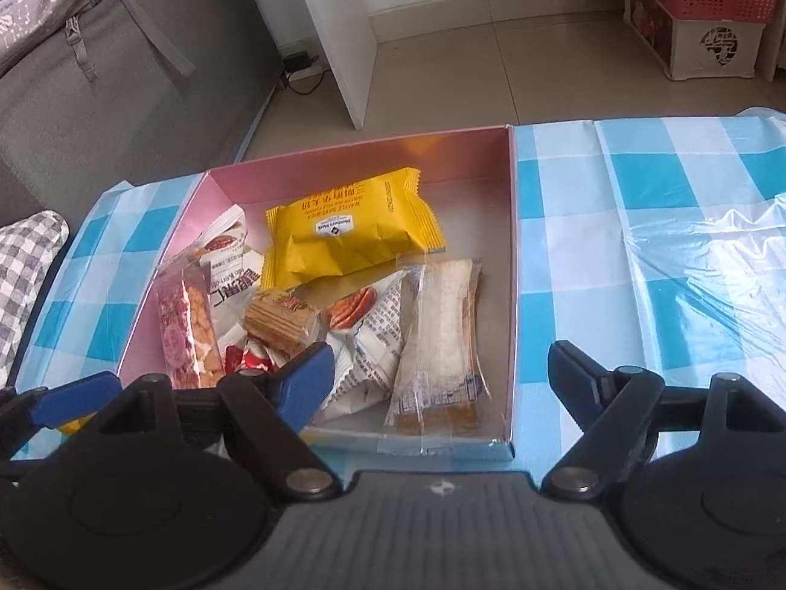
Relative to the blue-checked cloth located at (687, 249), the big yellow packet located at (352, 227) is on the left in the image.
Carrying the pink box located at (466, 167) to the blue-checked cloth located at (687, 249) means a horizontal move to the right in the frame.
